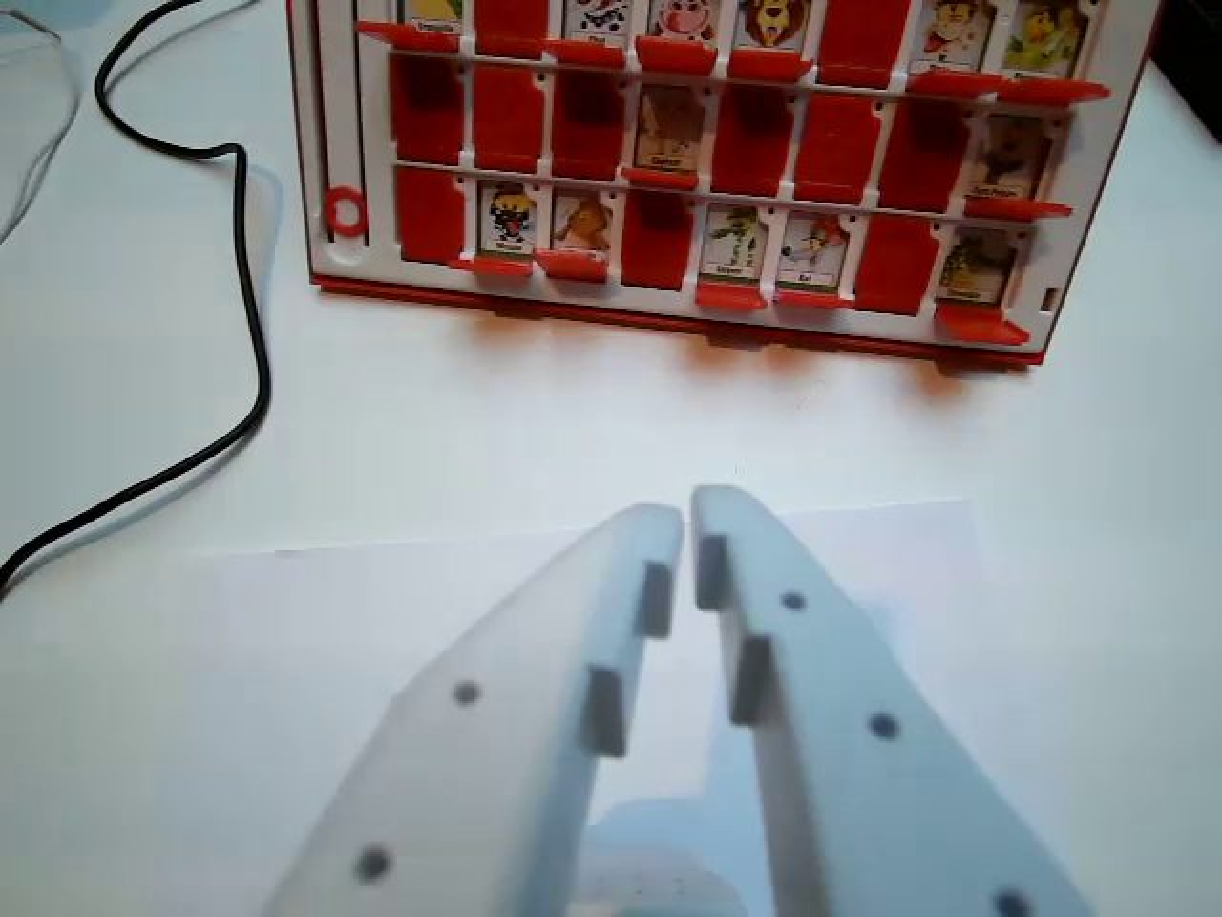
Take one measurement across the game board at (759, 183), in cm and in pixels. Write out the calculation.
True size ≈ 30.9 cm
Edge pixels: (302, 183), (1104, 183)
Apparent size = 1104 - 302 = 802 px
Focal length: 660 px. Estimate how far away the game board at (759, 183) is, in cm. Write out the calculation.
Depth = focal length × true size / apparent size = 660 × 30.9 / 802 = 25.4 cm
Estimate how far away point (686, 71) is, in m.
0.237
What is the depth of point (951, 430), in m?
0.266
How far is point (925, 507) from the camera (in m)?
0.253
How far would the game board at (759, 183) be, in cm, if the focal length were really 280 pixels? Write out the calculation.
Depth = focal length × true size / apparent size = 280 × 30.9 / 802 = 10.8 cm
